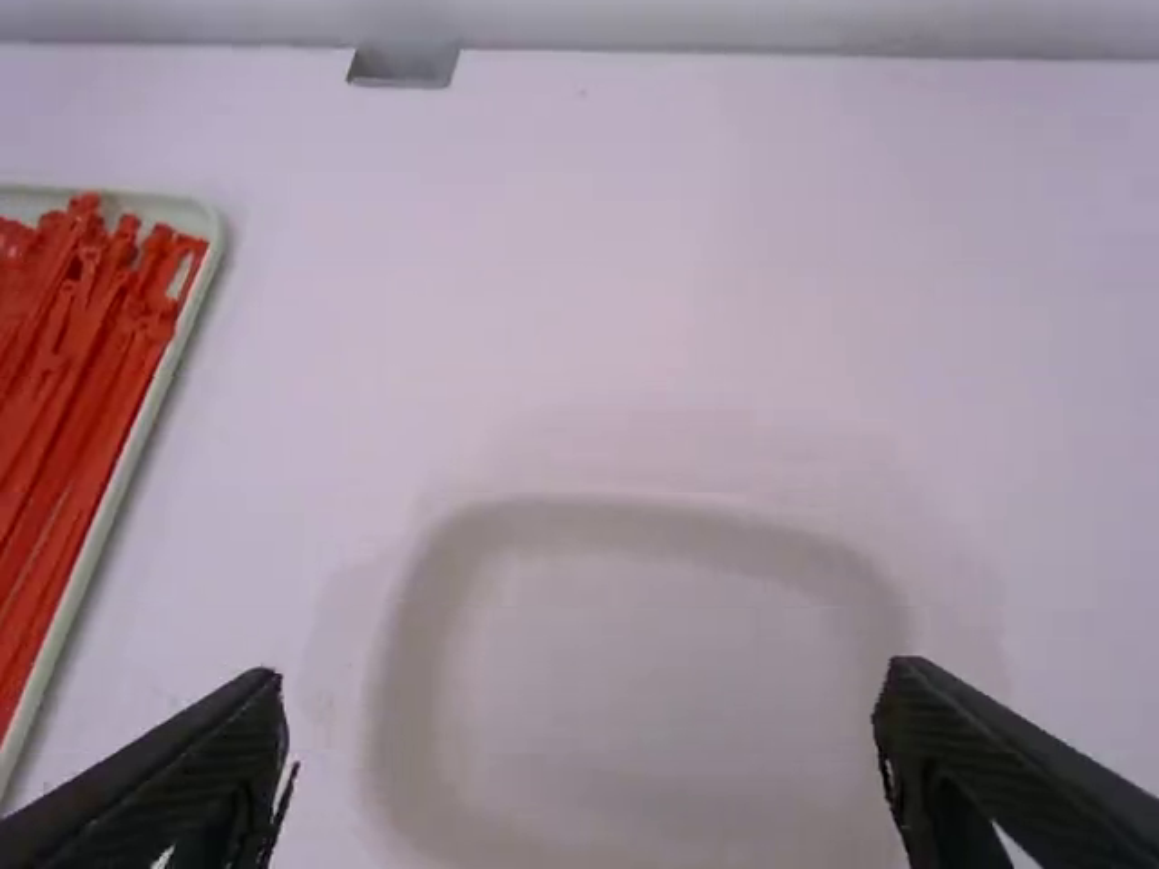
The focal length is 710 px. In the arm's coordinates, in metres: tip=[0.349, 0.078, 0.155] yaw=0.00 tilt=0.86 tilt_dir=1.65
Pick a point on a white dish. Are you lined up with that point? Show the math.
White dish: at (634, 670)
Where the gripper would land, going straight down: (640, 727)
Error right in the image ≈ -0.001 m
Error up in the image ≈ 0.020 m
Image right, in the arm's axes = (cos(yaw), sin(yaw)) = (cos(0.00), sin(0.00)) = (1.000, 0.000)
Image up, in the arm's axes = (-sin(yaw), cos(yaw)) = (0.000, 1.000)
Move = error right × image right + error up × image up = -0.001 × (1.000, 0.000) + 0.020 × (0.000, 1.000) = (-0.001, 0.020) m
New position = tip + move = (0.349, 0.078) + (-0.001, 0.020) = (0.348, 0.098) m
Distance to move = √((-0.001)² + 0.020²) = 0.02002 m
Lined up (within 0.02 m)? 0.02002 ≥ 0.02, so no
